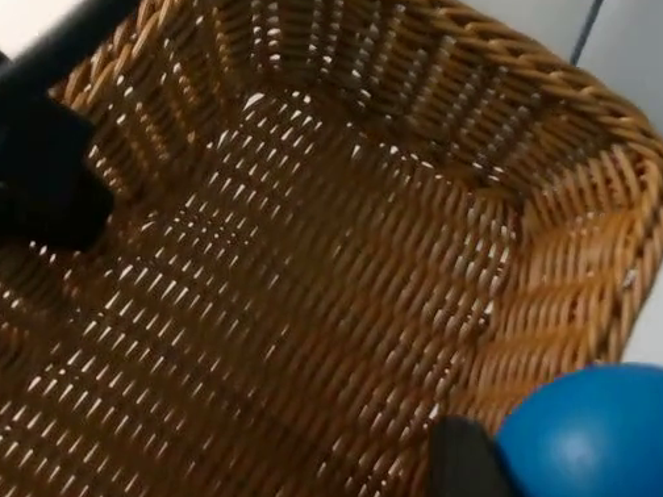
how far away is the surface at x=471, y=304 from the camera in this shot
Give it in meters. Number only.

0.312

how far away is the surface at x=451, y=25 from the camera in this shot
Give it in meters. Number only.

0.284

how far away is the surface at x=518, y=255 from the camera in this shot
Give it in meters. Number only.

0.319

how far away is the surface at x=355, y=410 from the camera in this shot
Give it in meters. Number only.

0.286

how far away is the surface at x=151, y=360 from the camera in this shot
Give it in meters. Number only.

0.280

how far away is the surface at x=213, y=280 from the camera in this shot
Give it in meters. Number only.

0.298

